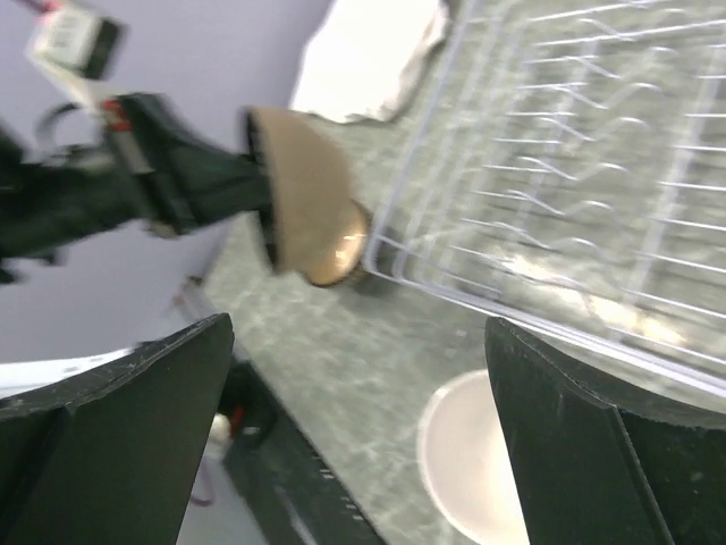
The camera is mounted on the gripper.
How far into the scene is the dish rack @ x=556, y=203, counting from the camera? (Unit: meters) Just the number. 0.419
What's the horizontal offset of the dish rack from the tool tip in this view? (Unit: meters) Just the number. Count right as positive. 0.177
